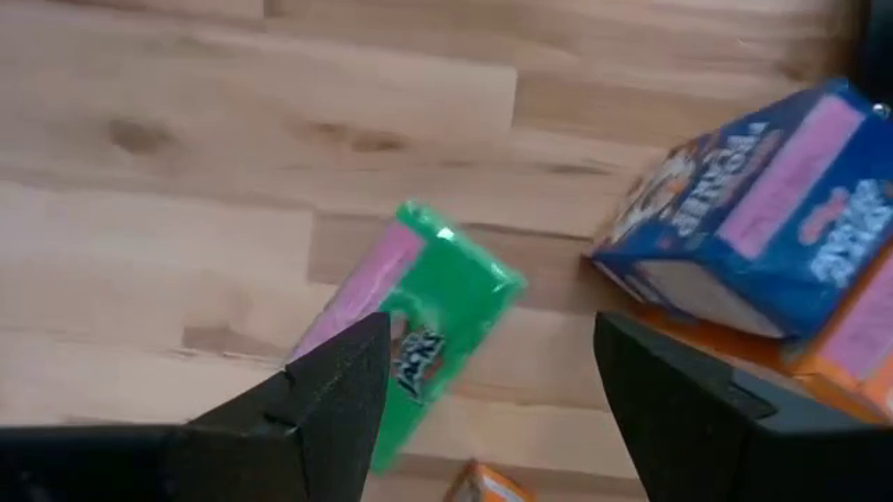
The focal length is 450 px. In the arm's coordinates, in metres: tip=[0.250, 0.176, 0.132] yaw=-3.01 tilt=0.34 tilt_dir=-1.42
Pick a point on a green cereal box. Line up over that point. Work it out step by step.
Green cereal box: at (417, 328)
Going straight down, the gripper lands at: (493, 314)
Error right in the image ~ -0.021 m
Error up in the image ~ -0.004 m
Image right, in the arm's axes = (cos(yaw), sin(yaw)) = (cos(-3.01), sin(-3.01)) = (-0.991, -0.131)
Image up, in the arm's axes = (-sin(yaw), cos(yaw)) = (0.131, -0.991)
Move = error right * image right + error up * image up = -0.021 * (-0.991, -0.131) + (-0.004) * (0.131, -0.991) = (0.020, 0.007) m
Goal = tip + move = (0.250, 0.176) + (0.020, 0.007) = (0.270, 0.183) m
Length of the move = sqrt(0.020**2 + 0.007**2) = 0.021 m
Lined up before moving (within 0.02 m)? 0.021 >= 0.02, so no
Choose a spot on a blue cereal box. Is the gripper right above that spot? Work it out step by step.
Blue cereal box: at (762, 209)
Going straight down, the gripper lands at: (493, 314)
Error right in the image ~ 0.079 m
Error up in the image ~ 0.030 m
Image right, in the arm's axes = (cos(yaw), sin(yaw)) = (cos(-3.01), sin(-3.01)) = (-0.991, -0.131)
Image up, in the arm's axes = (-sin(yaw), cos(yaw)) = (0.131, -0.991)
Move = error right * image right + error up * image up = 0.079 * (-0.991, -0.131) + 0.030 * (0.131, -0.991) = (-0.074, -0.040) m
Goal = tip + move = (0.250, 0.176) + (-0.074, -0.040) = (0.176, 0.136) m
Length of the move = sqrt((-0.074)**2 + (-0.040)**2) = 0.084 m
Lined up (within 0.02 m)? 0.084 >= 0.02, so no
